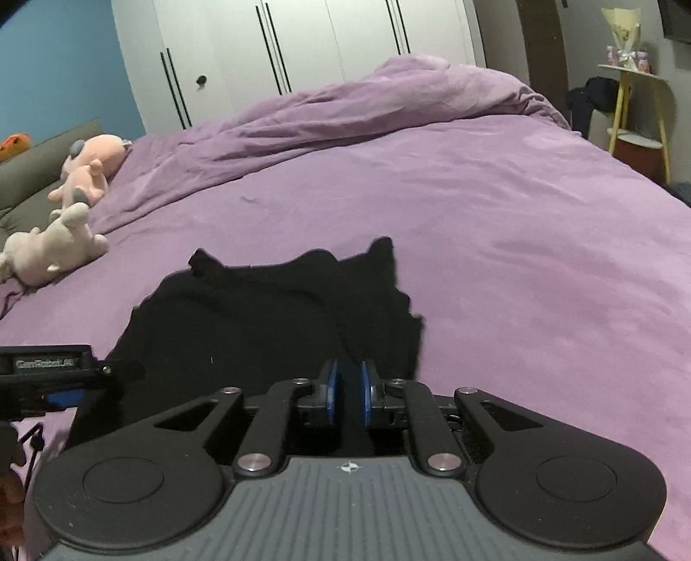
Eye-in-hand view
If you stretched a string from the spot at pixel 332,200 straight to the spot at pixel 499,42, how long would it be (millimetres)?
~3808 mm
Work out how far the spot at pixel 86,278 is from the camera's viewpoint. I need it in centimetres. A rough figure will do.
~49 cm
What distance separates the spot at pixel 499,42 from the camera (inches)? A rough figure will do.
~98 in
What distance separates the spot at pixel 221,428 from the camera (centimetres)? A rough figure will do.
~7 cm
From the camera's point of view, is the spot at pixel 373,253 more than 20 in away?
no
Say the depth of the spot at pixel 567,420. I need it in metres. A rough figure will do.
~0.11 m
